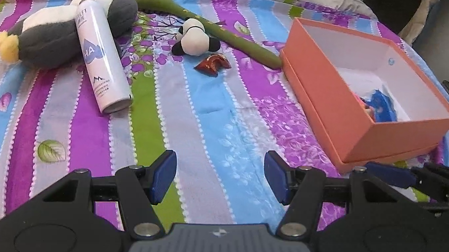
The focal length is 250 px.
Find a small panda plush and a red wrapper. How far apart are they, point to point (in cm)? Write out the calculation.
Small panda plush: pixel (193, 40), depth ≈ 50.1 cm
Red wrapper: pixel (213, 64), depth ≈ 50.1 cm
Gap in the image plane ≈ 6.4 cm
Depth gap = 50.1 - 50.1 = 0.0 cm
Total distance = √(gap in the image plane² + depth gap²) = √(6.4² + 0.0²) = 6.4 cm
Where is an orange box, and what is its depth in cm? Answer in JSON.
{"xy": [337, 102], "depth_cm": 37.1}
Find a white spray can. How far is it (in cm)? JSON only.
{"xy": [100, 55], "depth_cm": 37.5}
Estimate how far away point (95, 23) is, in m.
0.390
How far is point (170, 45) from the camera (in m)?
0.556
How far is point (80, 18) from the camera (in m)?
0.387
